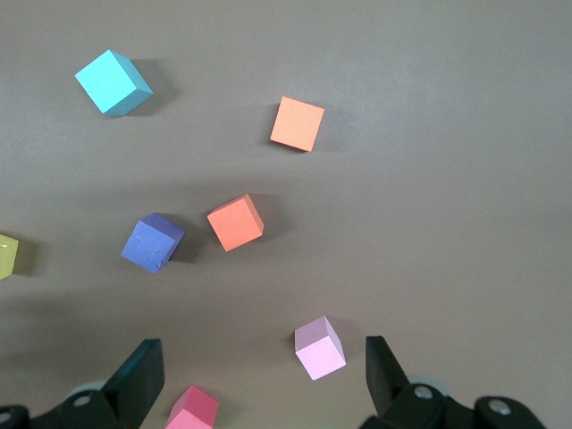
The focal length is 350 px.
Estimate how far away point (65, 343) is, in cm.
60.0
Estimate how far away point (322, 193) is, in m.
0.546
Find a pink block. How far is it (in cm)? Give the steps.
Pixel: (316, 341)
Edge pixels: (307, 324), (330, 372)
Apparent size = √((330 - 307)² + (372 - 324)²) = 53 px
True size ≈ 8.1 cm
Distance from the camera = focal length × true size / apparent size = 350 × 8.1 / 53 = 53.5 cm
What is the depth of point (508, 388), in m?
0.623
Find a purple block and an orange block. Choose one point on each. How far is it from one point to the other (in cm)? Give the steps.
Purple block: at (155, 237), depth ≈ 50.0 cm
Orange block: at (298, 118), depth ≈ 46.3 cm
Gap across the image ≈ 26.1 cm
Depth gap = 50.0 - 46.3 = 3.7 cm
Distance = √(gap across the image² + depth gap²) = √(26.1² + 3.7²) = 26.4 cm
